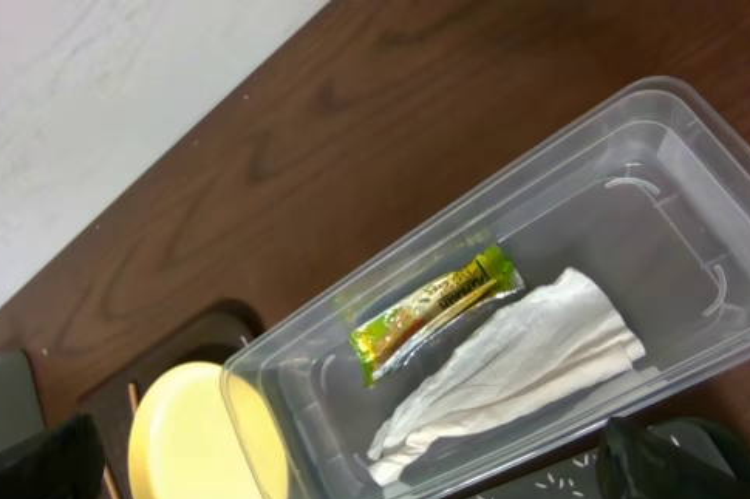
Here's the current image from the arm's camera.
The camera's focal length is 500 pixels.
How far off are the gripper fingertips from the yellow plate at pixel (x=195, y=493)? In centimeters, please. Just the number.
44
